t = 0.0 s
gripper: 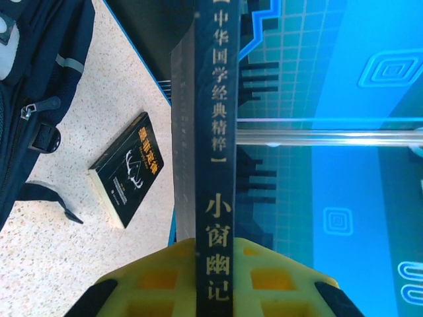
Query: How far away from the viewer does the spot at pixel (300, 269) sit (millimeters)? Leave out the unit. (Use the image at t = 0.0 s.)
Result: 68
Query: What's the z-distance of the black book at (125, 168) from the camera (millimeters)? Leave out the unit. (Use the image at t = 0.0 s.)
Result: 491
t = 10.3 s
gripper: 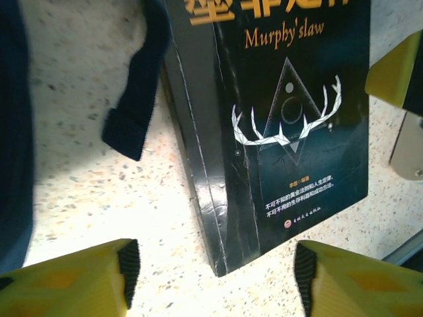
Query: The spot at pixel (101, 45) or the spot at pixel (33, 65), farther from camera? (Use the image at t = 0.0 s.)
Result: spot at pixel (101, 45)
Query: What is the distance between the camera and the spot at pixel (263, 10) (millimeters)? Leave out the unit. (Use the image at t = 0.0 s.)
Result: 452
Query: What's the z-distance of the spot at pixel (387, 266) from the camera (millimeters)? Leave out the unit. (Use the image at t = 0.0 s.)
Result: 657
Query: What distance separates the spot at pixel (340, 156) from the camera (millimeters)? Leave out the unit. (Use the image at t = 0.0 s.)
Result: 788
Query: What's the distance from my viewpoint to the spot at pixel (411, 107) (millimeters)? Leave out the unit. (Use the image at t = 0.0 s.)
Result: 650
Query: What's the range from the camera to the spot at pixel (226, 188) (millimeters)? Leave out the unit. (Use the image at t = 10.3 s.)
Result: 153
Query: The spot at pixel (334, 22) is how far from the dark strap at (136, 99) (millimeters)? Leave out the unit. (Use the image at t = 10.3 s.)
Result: 131
